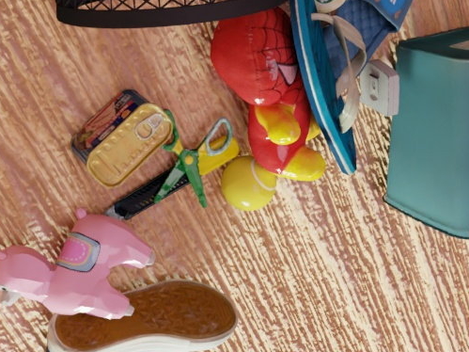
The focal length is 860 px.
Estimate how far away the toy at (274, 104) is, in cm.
96.0
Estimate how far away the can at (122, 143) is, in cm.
91.6
